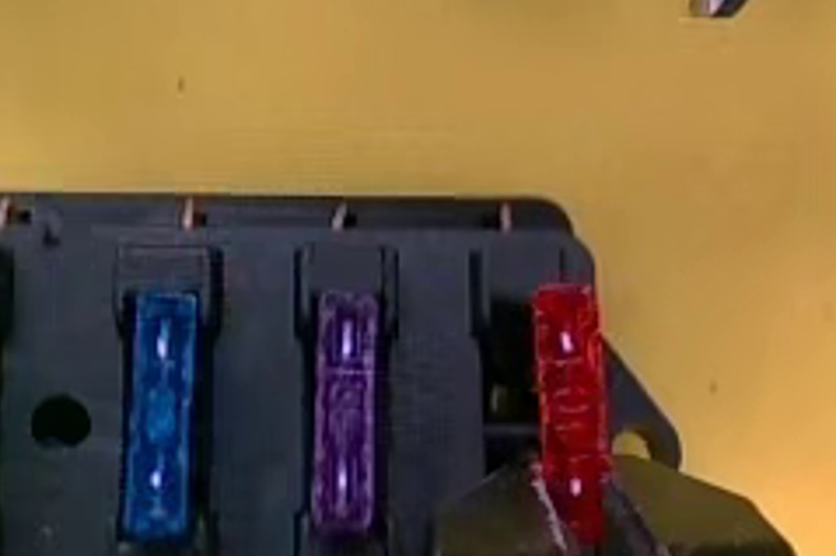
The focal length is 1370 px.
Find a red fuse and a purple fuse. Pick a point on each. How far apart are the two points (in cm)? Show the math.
Red fuse: at (568, 319), depth: about 11.0 cm
Purple fuse: at (341, 501), depth: about 11.4 cm
Offset in the image plane: about 2.4 cm
Depth offset = 11.4 - 11.0 = 0.4 cm
Straight-line distance = sqrt(offset in the image plane^2 + depth offset^2) = sqrt(2.4^2 + 0.4^2) = 2.4 cm
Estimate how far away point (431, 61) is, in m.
0.153
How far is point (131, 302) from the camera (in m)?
0.118
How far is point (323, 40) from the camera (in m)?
0.152
